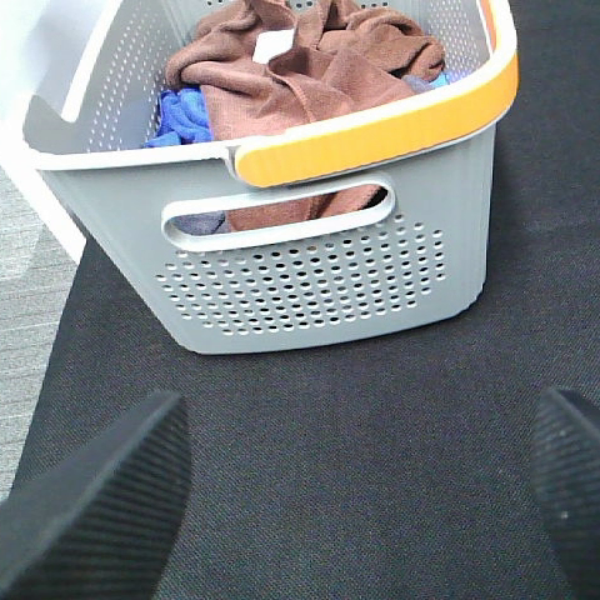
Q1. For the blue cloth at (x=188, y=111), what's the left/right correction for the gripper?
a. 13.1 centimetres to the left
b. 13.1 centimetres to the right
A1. a

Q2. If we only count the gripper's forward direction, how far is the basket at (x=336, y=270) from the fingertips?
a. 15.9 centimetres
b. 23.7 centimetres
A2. b

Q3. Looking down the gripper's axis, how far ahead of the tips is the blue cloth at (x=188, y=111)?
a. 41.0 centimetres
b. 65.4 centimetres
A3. a

